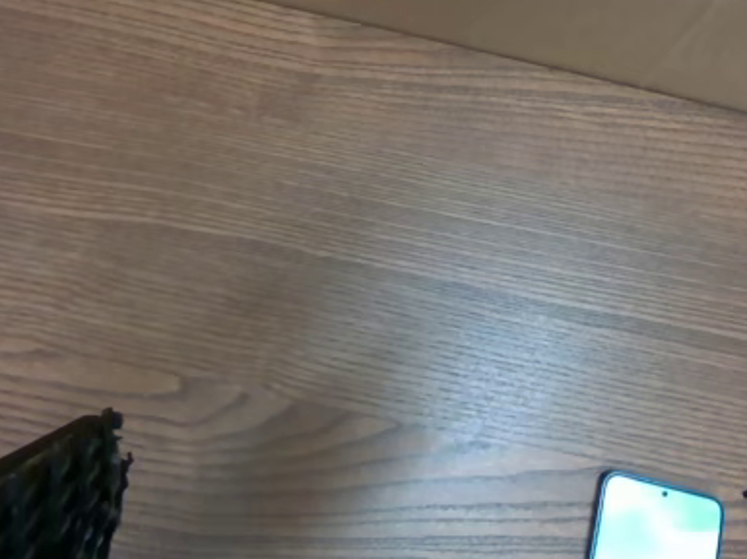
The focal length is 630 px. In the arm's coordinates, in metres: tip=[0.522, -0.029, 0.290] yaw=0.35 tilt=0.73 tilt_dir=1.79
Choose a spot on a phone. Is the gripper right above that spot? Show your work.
Phone: at (658, 521)
Where the gripper would land: (361, 412)
Offset right in the image ≈ 0.177 m
Offset up in the image ≈ -0.060 m
Image right, in the arm's axes = (cos(yaw), sin(yaw)) = (cos(0.35), sin(0.35)) = (0.939, 0.343)
Image up, in the arm's axes = (-sin(yaw), cos(yaw)) = (-0.343, 0.939)
Move = offset right × image right + offset up × image up = 0.177 × (0.939, 0.343) + (-0.060) × (-0.343, 0.939) = (0.187, 0.004) m
New position = tip + move = (0.522, -0.029) + (0.187, 0.004) = (0.709, -0.025) m
Length of the move = √(0.187² + 0.004²) = 0.187 m
Lined up (within 0.02 m)? 0.187 ≥ 0.02, so no
